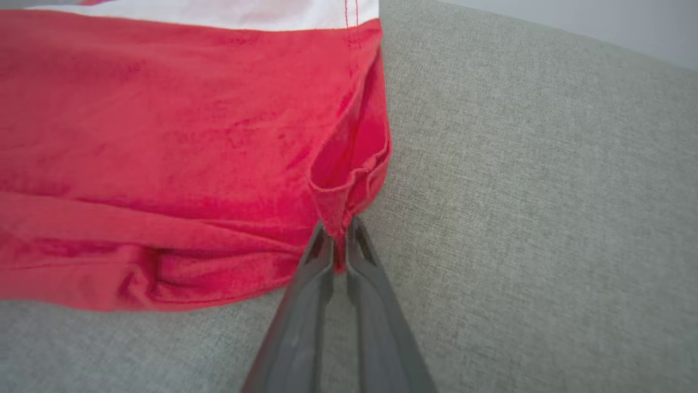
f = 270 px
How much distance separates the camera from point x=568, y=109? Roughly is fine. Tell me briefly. About 132mm from the camera.
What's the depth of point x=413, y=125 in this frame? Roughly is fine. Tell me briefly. That's 126mm.
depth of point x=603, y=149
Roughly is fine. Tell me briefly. The camera is 121mm from point x=603, y=149.
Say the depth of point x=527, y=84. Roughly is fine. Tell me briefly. Approximately 140mm.
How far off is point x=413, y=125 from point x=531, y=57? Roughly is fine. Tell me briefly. It's about 93mm.
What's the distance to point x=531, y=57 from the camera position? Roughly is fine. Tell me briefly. 151mm, roughly.
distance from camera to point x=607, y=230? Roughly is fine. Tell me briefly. Roughly 103mm.
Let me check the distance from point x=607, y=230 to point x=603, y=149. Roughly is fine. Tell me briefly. Straight line: 43mm.
